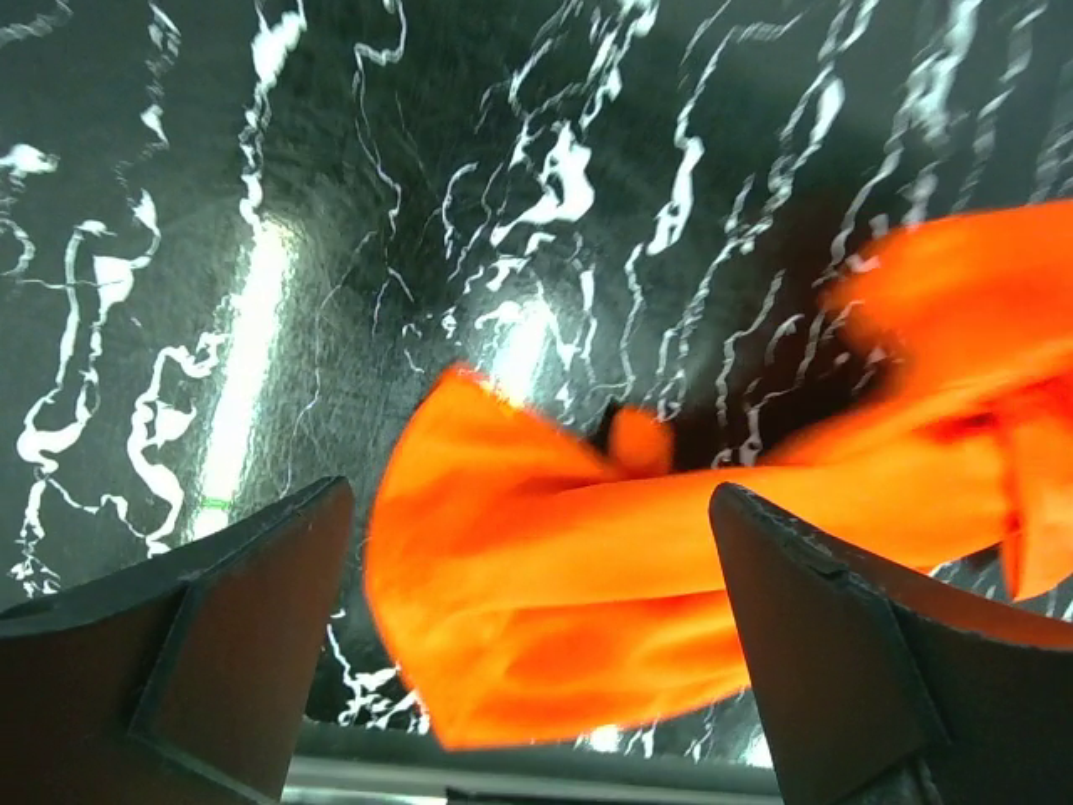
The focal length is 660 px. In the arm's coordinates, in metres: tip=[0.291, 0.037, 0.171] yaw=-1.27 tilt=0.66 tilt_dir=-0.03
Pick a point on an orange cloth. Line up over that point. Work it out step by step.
Orange cloth: at (545, 591)
Going straight down, the gripper lands at: (451, 368)
Gap right in the picture ≈ 0.035 m
Gap up in the picture ≈ -0.094 m
Picture right, in the arm's axes = (cos(yaw), sin(yaw)) = (cos(-1.27), sin(-1.27)) = (0.296, -0.955)
Picture up, in the arm's axes = (-sin(yaw), cos(yaw)) = (0.955, 0.296)
Move = gap right · picture right + gap up · picture up = 0.035 · (0.296, -0.955) + (-0.094) · (0.955, 0.296) = (-0.079, -0.061) m
Target = tip + move = (0.291, 0.037) + (-0.079, -0.061) = (0.212, -0.024) m
Length of the move = √((-0.079)² + (-0.061)²) = 0.100 m
Lined up before the move (within 0.02 m)? 0.100 ≥ 0.02, so no
